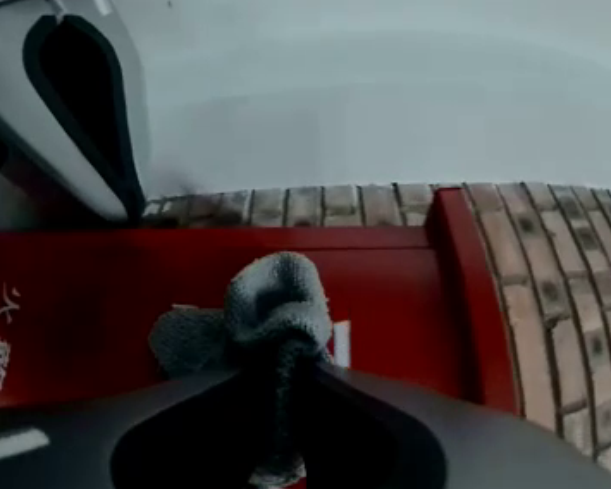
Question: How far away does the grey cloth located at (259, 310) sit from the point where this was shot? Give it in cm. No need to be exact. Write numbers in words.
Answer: twelve centimetres

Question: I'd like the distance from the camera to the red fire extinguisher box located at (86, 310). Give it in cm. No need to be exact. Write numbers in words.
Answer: fourteen centimetres

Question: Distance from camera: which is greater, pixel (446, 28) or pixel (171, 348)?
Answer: pixel (446, 28)

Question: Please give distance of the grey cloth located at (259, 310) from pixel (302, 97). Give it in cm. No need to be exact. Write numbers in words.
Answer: twenty-eight centimetres

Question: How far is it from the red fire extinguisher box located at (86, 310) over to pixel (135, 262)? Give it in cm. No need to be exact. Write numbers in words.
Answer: five centimetres

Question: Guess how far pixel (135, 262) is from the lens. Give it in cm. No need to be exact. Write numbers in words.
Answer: fifteen centimetres

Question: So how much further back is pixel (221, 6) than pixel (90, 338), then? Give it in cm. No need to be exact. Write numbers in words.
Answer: sixteen centimetres

